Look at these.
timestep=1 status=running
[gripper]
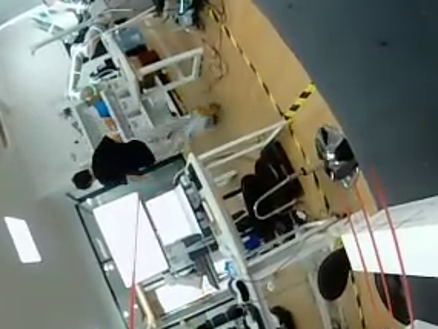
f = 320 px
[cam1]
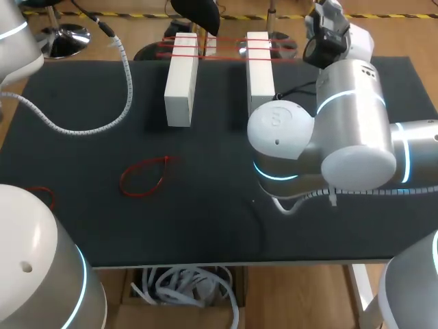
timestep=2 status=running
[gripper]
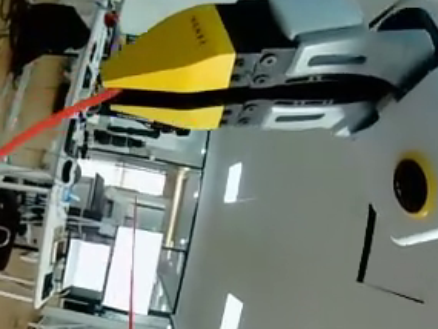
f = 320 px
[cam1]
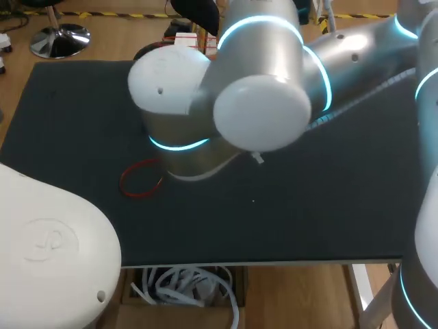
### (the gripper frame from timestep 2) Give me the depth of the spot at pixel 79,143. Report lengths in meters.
Approx. 2.0 meters.

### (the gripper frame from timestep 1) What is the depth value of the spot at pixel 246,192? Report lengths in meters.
Approx. 1.4 meters.

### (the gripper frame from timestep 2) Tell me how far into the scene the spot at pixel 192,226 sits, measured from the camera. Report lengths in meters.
Approx. 6.3 meters.

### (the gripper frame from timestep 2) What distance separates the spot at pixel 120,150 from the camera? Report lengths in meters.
Approx. 6.1 meters.

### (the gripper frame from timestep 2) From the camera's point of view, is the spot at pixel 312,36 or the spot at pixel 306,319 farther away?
The spot at pixel 306,319.

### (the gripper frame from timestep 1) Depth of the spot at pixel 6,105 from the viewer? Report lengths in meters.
Approx. 4.4 meters.

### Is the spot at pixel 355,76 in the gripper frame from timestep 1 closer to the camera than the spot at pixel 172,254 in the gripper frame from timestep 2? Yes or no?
Yes.

